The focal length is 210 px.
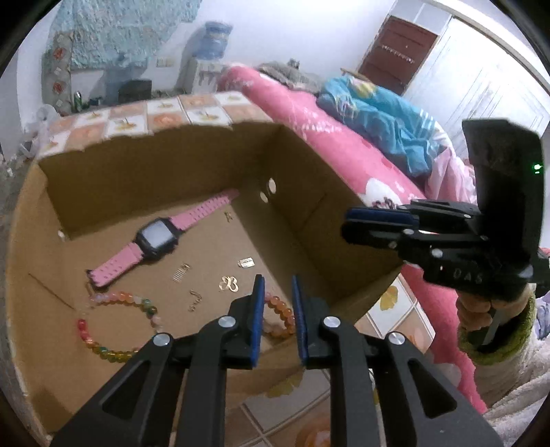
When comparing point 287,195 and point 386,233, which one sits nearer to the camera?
point 386,233

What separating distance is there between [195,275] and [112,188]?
0.133 meters

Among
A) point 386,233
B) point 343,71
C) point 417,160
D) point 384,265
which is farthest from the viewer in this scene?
point 343,71

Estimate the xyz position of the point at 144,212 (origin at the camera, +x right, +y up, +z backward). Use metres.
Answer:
(-0.160, 0.024, -0.223)

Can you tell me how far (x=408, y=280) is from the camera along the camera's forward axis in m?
0.337

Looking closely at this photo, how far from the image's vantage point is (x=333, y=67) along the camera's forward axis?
204.2 cm

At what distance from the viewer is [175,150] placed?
0.194 meters

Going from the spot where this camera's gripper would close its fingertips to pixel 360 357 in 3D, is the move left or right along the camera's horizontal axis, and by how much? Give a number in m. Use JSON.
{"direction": "right", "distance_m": 0.028}

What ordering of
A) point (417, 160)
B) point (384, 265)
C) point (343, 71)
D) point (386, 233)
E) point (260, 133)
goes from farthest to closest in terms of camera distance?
point (343, 71) → point (417, 160) → point (260, 133) → point (384, 265) → point (386, 233)

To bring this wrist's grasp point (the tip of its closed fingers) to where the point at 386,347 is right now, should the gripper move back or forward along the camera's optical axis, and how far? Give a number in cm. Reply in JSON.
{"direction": "back", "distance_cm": 7.0}

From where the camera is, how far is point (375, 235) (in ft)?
0.434

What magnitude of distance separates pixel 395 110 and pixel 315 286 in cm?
76.8

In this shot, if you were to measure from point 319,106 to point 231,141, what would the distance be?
1.995ft

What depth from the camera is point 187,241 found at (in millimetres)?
228

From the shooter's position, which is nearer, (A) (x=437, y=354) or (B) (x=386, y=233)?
(B) (x=386, y=233)

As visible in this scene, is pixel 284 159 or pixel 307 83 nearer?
pixel 284 159

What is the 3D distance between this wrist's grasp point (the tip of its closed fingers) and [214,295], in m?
0.101

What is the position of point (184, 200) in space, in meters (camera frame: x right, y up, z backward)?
(-0.118, 0.040, -0.256)

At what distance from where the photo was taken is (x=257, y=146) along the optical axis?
0.258 metres

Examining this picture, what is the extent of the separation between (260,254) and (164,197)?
0.455 feet

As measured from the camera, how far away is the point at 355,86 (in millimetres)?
681

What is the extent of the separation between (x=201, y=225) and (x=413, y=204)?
232mm

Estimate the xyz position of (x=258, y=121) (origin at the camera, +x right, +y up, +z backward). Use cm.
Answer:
(-2.0, 13.1, -22.9)

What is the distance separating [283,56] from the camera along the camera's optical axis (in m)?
1.658

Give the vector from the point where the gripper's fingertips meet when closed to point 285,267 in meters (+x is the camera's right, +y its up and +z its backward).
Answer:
(0.012, -0.009, -0.124)

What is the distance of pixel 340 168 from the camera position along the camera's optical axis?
0.427 meters

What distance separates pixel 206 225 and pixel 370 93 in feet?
2.718
